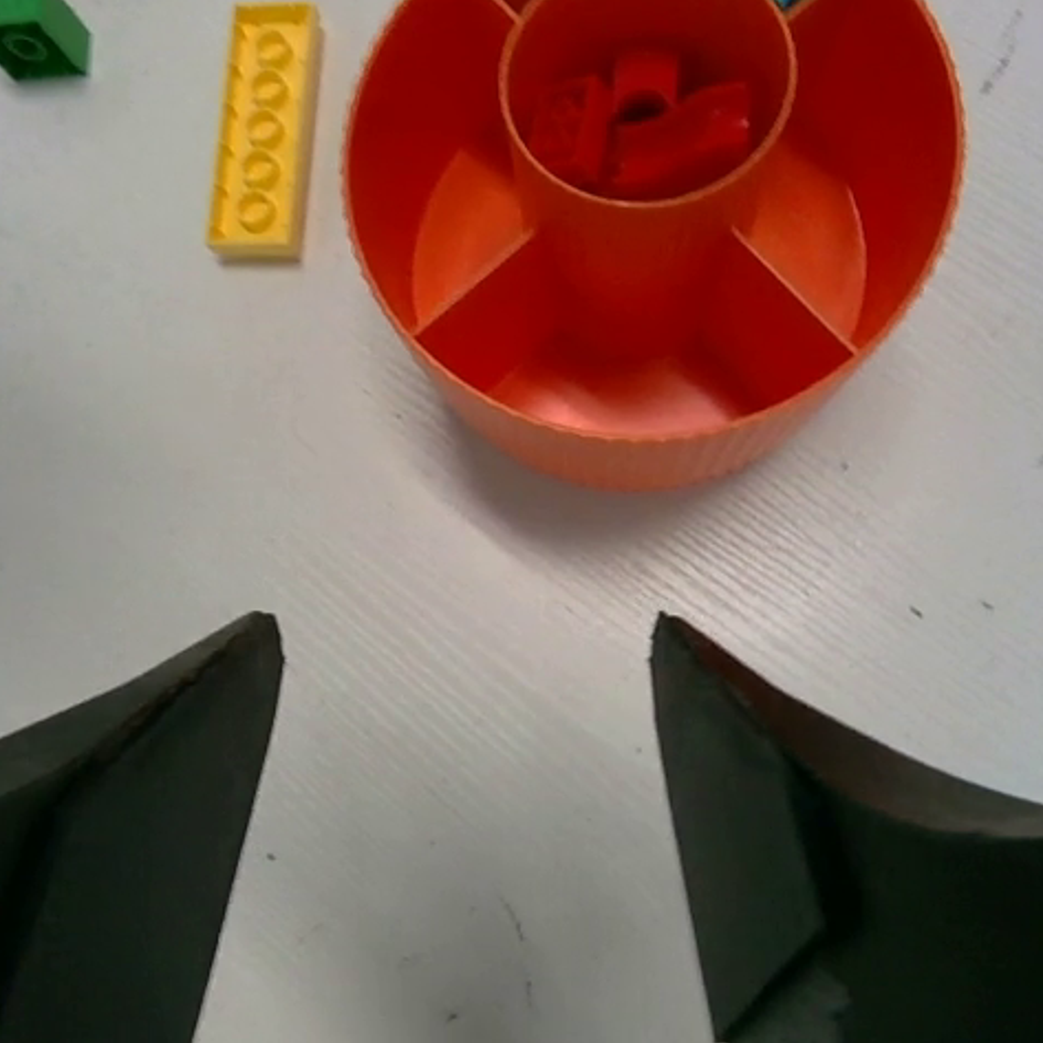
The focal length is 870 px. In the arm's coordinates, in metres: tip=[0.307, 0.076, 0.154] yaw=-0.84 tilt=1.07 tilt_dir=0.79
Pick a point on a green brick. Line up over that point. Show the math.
Green brick: pixel (31, 36)
Going straight down, the gripper lands at: (527, 666)
Gap right in the image ≈ -0.182 m
Gap up in the image ≈ 0.229 m
Image right, in the arm's axes = (cos(yaw), sin(yaw)) = (cos(-0.84), sin(-0.84)) = (0.667, -0.745)
Image up, in the arm's axes = (-sin(yaw), cos(yaw)) = (0.745, 0.667)
Move = gap right · image right + gap up · image up = -0.182 · (0.667, -0.745) + 0.229 · (0.745, 0.667) = (0.049, 0.288) m
Target = tip + move = (0.307, 0.076) + (0.049, 0.288) = (0.356, 0.364) m
Length of the move = √(0.049² + 0.288²) = 0.292 m
Lined up to begin with (within 0.02 m)? 0.292 ≥ 0.02, so no
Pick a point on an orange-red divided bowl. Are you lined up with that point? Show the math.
Orange-red divided bowl: pixel (636, 345)
Going straight down, the gripper lands at: (527, 666)
Gap right in the image ≈ 0.036 m
Gap up in the image ≈ 0.094 m
Image right, in the arm's axes = (cos(yaw), sin(yaw)) = (cos(-0.84), sin(-0.84)) = (0.667, -0.745)
Image up, in the arm's axes = (-sin(yaw), cos(yaw)) = (0.745, 0.667)
Move = gap right · image right + gap up · image up = 0.036 · (0.667, -0.745) + 0.094 · (0.745, 0.667) = (0.094, 0.036) m
Target = tip + move = (0.307, 0.076) + (0.094, 0.036) = (0.401, 0.112) m
Length of the move = √(0.094² + 0.036²) = 0.101 m
Lined up (within 0.02 m)? 0.101 ≥ 0.02, so no
